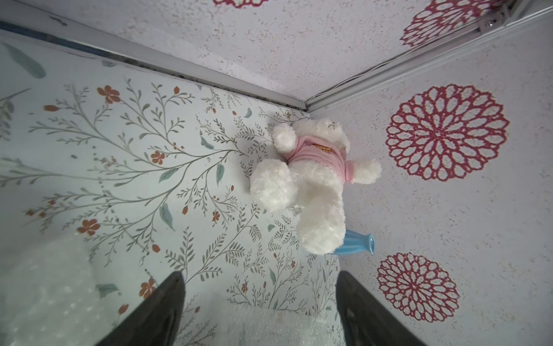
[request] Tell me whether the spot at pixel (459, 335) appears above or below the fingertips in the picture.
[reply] The spot at pixel (459, 335) appears below the fingertips in the picture.
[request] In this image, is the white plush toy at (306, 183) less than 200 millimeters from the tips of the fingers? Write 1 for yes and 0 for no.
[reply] 0
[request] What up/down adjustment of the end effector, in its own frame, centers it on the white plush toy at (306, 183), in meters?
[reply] It's 0.09 meters down in the gripper's frame.
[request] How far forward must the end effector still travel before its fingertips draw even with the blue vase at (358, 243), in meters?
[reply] It's 0.23 meters.
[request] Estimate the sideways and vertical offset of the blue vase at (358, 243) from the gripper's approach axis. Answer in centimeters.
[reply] Move the gripper 20 centimeters right and 22 centimeters down.
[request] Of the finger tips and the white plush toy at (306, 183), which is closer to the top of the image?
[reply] The white plush toy at (306, 183) is closer to the top edge than the finger tips.
